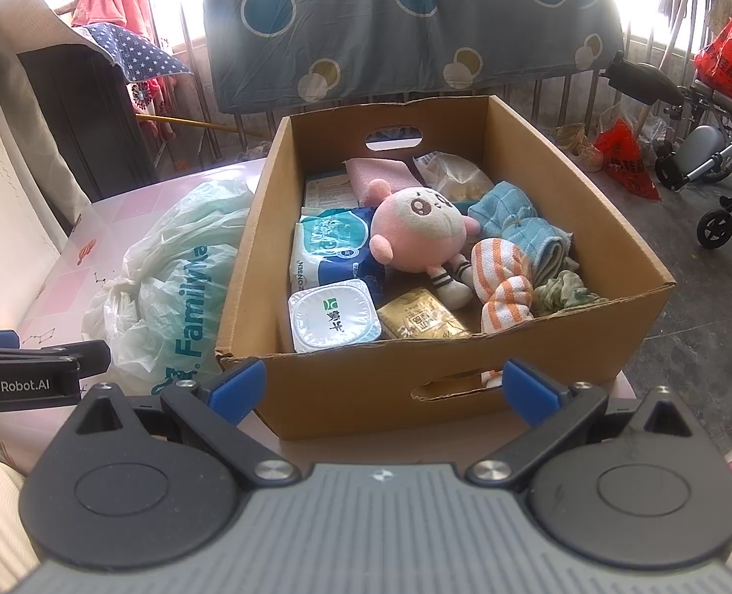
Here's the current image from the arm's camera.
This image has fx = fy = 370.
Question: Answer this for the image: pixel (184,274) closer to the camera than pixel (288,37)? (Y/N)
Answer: Y

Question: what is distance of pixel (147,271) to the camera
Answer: The estimated depth of pixel (147,271) from the camera is 31.8cm.

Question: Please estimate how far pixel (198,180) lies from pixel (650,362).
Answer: The direct distance between pixel (198,180) and pixel (650,362) works out to 108.3cm.

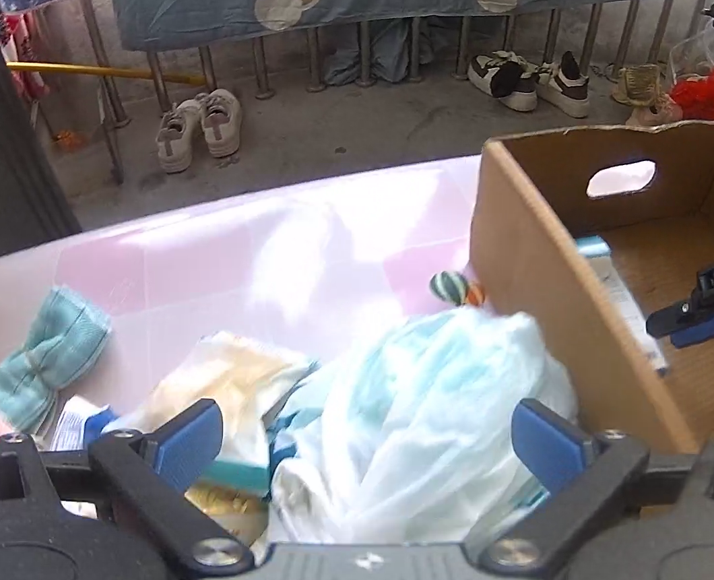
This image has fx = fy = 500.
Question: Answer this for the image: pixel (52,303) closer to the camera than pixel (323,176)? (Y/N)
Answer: Y

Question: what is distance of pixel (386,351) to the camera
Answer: The estimated depth of pixel (386,351) from the camera is 26.4cm.

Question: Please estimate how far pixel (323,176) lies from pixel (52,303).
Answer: The direct distance between pixel (323,176) and pixel (52,303) works out to 87.5cm.

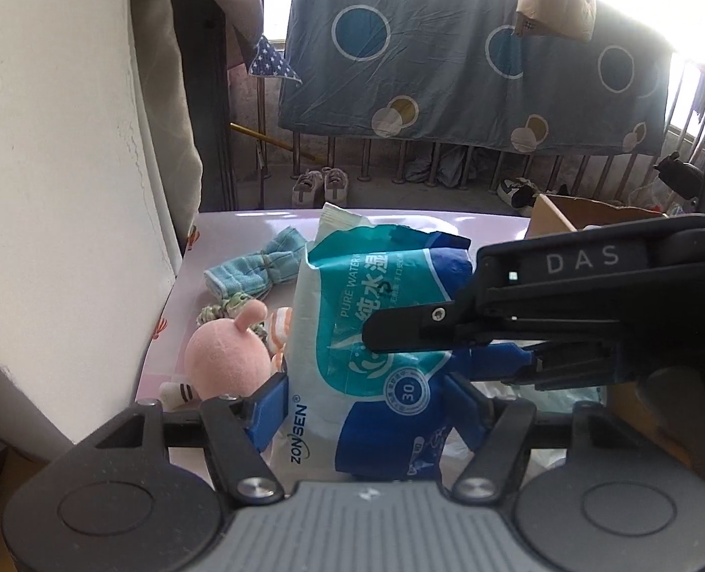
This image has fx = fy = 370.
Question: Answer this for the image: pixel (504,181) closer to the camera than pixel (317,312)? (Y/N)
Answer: N

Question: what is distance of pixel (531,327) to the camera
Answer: The estimated depth of pixel (531,327) from the camera is 9.7cm.

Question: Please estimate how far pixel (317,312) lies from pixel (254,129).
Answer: The direct distance between pixel (317,312) and pixel (254,129) works out to 153.1cm.

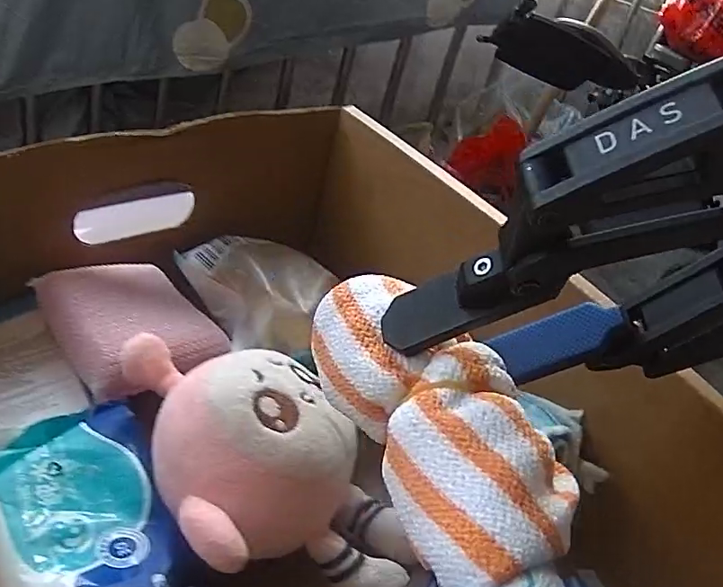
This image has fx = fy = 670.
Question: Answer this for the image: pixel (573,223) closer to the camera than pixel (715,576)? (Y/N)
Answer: Y

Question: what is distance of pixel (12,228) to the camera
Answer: The estimated depth of pixel (12,228) from the camera is 36.2cm.

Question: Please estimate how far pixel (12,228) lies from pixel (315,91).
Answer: The direct distance between pixel (12,228) and pixel (315,91) works out to 133.7cm.

